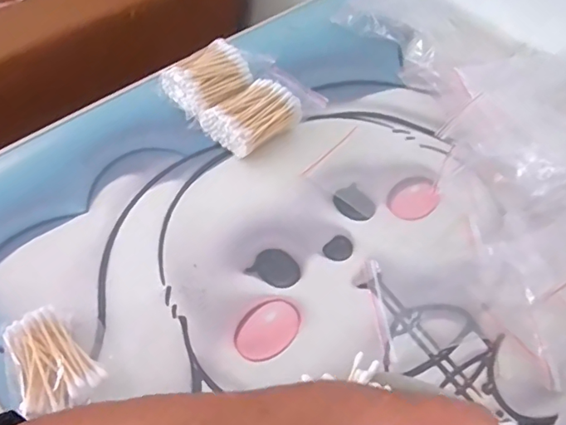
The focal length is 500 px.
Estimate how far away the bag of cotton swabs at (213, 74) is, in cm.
48.1
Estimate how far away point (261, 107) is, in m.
0.44
